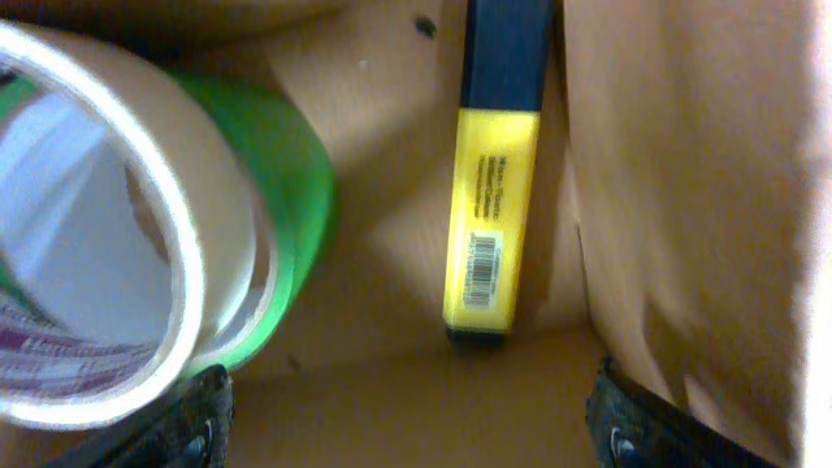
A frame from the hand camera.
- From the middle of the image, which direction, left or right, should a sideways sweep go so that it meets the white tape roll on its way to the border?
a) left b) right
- a
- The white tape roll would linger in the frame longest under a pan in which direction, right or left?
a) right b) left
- b
